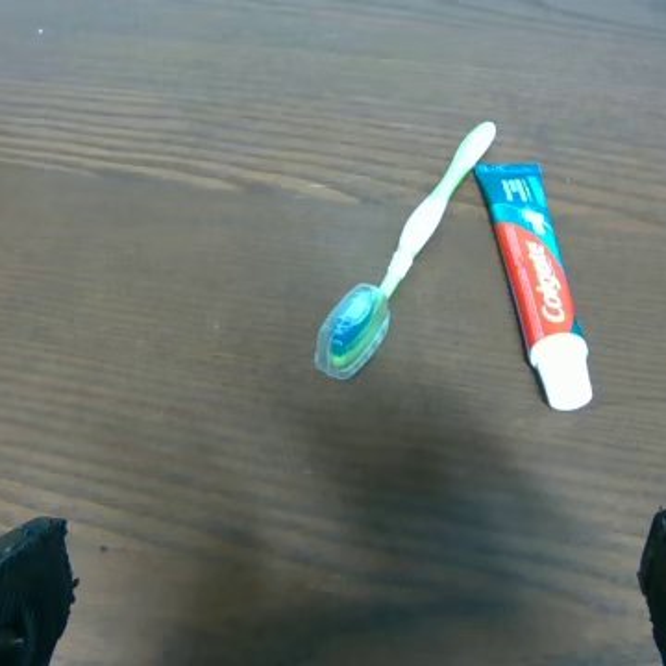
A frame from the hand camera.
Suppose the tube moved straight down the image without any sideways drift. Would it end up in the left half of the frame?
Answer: no
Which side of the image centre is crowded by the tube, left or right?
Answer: right
